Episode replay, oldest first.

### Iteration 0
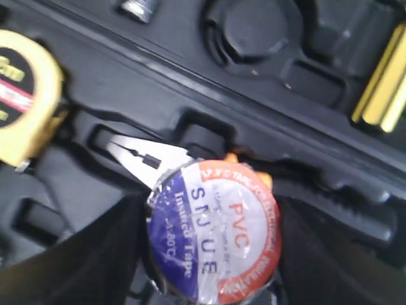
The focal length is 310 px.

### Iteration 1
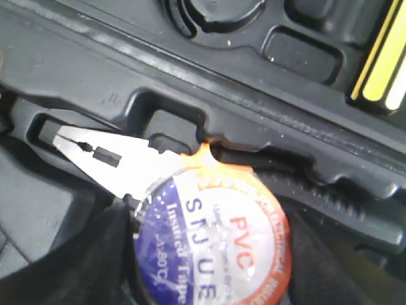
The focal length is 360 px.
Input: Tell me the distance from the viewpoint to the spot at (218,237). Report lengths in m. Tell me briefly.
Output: The depth at the spot at (218,237) is 0.094 m.
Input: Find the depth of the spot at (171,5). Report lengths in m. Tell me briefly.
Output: The spot at (171,5) sits 0.154 m from the camera.
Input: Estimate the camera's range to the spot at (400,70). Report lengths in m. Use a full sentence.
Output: The distance between the camera and the spot at (400,70) comes out to 0.154 m.
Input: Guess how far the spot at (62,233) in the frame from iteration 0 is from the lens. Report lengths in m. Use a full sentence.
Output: The photo places the spot at (62,233) in the frame from iteration 0 at a depth of 0.165 m.
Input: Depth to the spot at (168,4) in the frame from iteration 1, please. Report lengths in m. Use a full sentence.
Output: The spot at (168,4) in the frame from iteration 1 has a depth from the camera of 0.153 m.
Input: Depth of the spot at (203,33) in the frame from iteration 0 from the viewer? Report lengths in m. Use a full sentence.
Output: The camera is separated from the spot at (203,33) in the frame from iteration 0 by 0.161 m.
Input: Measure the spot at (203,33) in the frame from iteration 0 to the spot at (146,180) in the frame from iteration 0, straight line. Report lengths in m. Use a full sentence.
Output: distance from the spot at (203,33) in the frame from iteration 0 to the spot at (146,180) in the frame from iteration 0 is roughly 0.081 m
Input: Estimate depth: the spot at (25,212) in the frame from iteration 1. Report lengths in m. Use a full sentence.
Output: The depth at the spot at (25,212) in the frame from iteration 1 is 0.146 m.
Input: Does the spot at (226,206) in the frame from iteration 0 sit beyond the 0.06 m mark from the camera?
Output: yep
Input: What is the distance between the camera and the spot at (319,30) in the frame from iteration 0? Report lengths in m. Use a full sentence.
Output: Looking through the camera, the spot at (319,30) in the frame from iteration 0 is about 0.164 m away.
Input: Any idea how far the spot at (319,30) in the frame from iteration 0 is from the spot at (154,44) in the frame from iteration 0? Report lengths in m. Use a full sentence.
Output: The actual distance between the spot at (319,30) in the frame from iteration 0 and the spot at (154,44) in the frame from iteration 0 is close to 0.086 m.
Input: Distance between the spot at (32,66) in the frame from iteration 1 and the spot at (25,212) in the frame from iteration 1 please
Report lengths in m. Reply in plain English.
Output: Straight-line distance, the spot at (32,66) in the frame from iteration 1 to the spot at (25,212) in the frame from iteration 1: 0.058 m.
